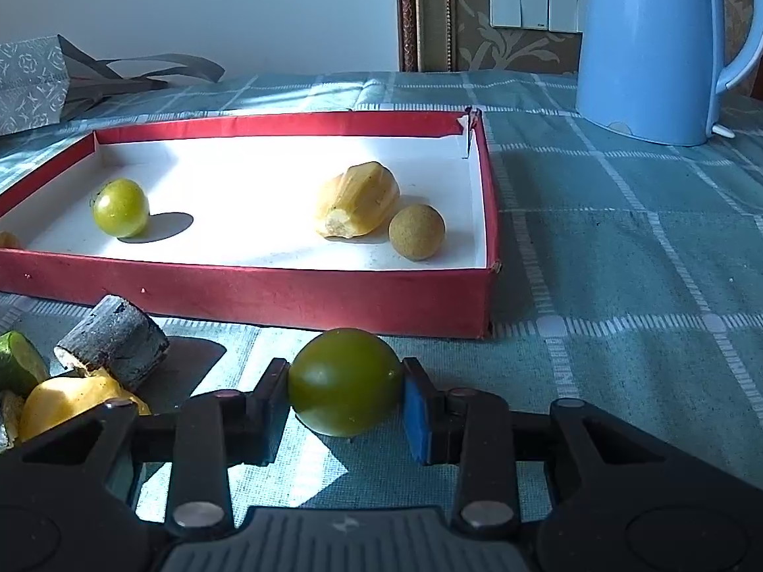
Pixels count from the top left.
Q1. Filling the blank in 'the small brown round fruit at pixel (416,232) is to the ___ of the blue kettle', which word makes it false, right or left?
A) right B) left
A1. A

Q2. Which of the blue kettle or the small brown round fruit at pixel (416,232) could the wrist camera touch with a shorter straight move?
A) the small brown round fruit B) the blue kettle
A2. A

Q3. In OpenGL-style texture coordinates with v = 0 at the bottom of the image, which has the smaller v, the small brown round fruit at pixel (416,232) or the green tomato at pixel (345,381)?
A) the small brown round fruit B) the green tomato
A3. B

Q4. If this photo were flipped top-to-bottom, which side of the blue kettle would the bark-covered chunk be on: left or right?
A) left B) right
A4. A

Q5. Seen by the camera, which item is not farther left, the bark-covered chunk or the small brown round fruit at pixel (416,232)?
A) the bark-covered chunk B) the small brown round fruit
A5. B

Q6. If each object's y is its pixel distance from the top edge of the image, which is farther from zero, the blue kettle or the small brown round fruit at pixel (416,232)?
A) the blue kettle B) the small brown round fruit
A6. B

